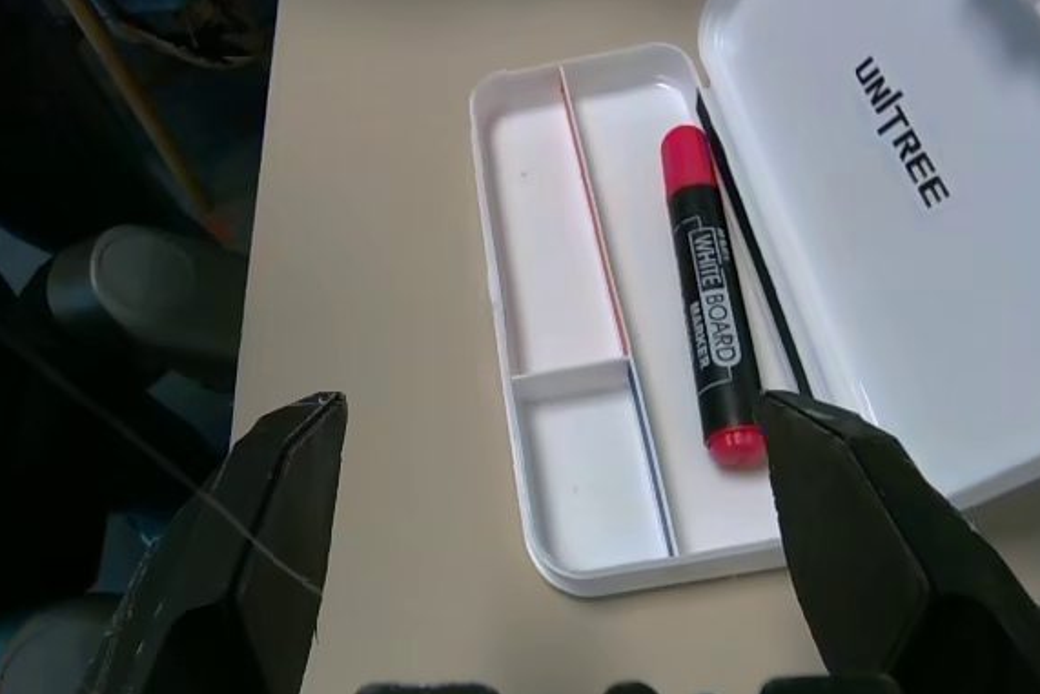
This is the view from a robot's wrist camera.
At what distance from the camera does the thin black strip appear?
23.3 cm.
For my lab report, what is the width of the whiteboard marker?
1.6 cm.
